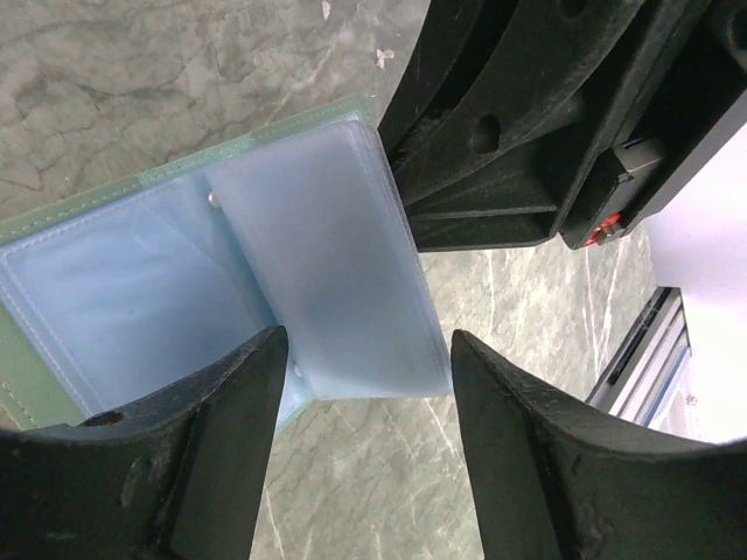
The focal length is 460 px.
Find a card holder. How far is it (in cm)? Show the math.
Pixel: (131, 294)
Opposite edges: (48, 366), (413, 248)
Size in pixels = √((413 − 48)² + (366 − 248)²) = 384 px
Physical size ≈ 11.0 cm
Distance = focal length × physical size / size in pixels = 460 × 11.0 / 384 = 13.2 cm
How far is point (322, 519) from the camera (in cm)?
19.5
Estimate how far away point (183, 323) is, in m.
0.15
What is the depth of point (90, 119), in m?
0.13
